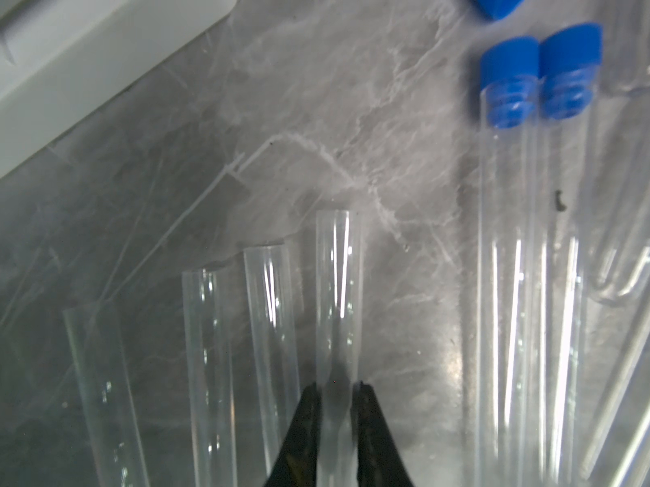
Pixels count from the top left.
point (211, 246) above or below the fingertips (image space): Above.
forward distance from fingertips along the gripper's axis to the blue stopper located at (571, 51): 0.03 m.
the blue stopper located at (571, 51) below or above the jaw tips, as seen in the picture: Above.
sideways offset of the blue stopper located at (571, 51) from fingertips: Right by 0.06 m.
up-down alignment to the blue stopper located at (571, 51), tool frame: Up by 0.10 m.
